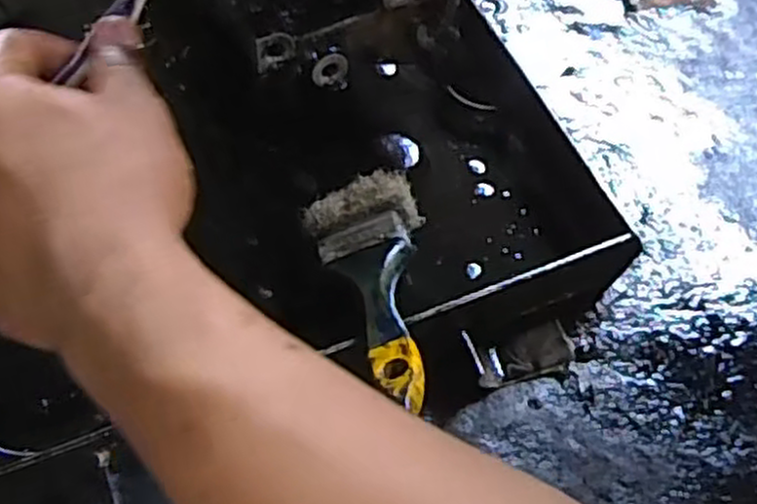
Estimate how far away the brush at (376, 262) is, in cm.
37.6
